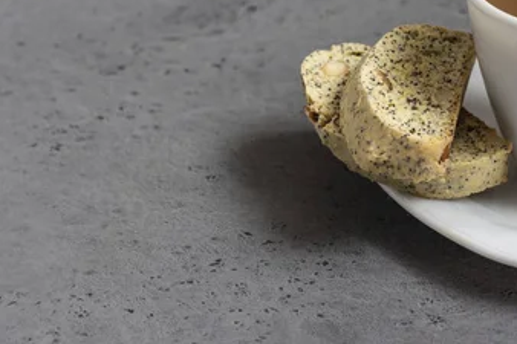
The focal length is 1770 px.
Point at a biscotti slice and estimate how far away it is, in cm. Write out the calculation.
Position in the image: (467, 144)
Opposite edges: (302, 78), (502, 182)
Size in pixels = √((502 − 302)² + (182 − 78)²) = 225 px
True size ≈ 7.0 cm
Depth = focal length × true size ÷ size in pixels = 1770 × 7.0 ÷ 225 = 55.1 cm
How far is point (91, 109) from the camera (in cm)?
64.2
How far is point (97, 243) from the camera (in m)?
0.564
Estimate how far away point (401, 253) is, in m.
0.550
